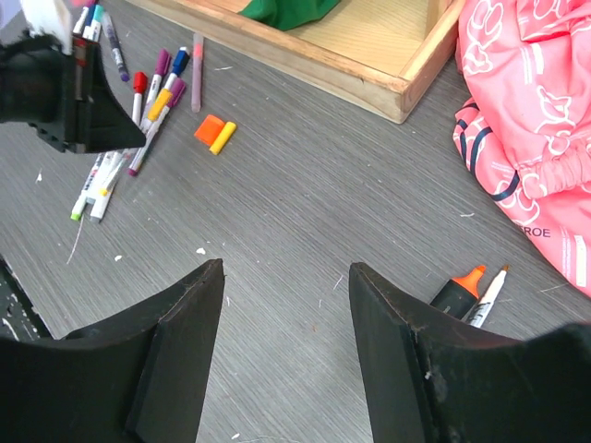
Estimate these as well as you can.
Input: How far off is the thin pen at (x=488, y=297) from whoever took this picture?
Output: 12.1 in
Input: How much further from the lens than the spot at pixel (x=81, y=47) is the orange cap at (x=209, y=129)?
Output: 5.3 in
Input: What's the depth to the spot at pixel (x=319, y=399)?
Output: 12.8 in
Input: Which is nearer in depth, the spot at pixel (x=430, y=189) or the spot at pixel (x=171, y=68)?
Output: The spot at pixel (x=430, y=189)
